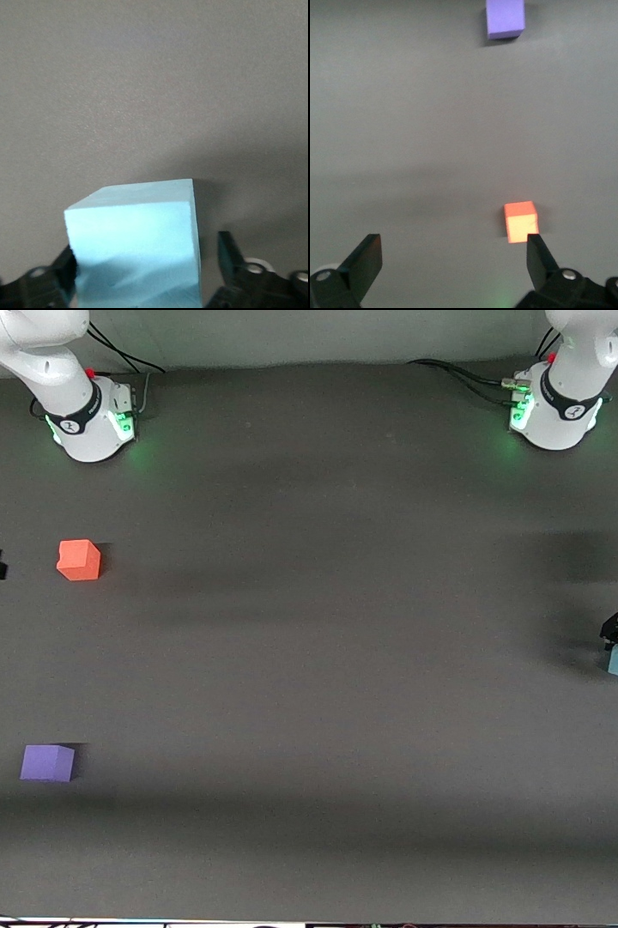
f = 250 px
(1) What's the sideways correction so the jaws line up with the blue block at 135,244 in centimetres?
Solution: 0.6 to the left
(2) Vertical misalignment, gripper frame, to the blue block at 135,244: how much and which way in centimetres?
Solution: 2.5 up
